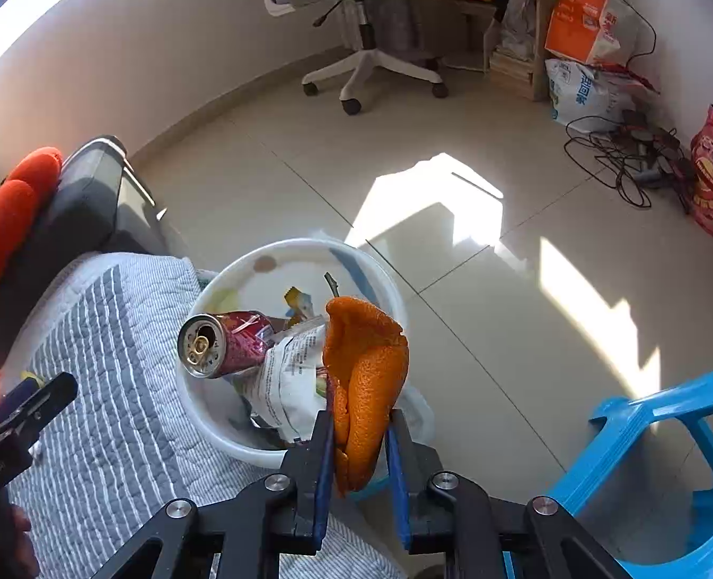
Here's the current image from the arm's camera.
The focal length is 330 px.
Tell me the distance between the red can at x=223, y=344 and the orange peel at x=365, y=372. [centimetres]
Around 14.3 centimetres

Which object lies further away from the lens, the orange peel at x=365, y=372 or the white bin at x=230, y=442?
The white bin

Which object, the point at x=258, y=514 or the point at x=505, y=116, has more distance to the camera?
The point at x=505, y=116

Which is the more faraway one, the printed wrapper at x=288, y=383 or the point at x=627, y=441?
The point at x=627, y=441

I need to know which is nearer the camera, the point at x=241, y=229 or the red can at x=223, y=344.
The red can at x=223, y=344

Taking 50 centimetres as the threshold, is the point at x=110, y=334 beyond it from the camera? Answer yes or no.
No

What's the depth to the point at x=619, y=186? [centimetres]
Around 64.4 centimetres

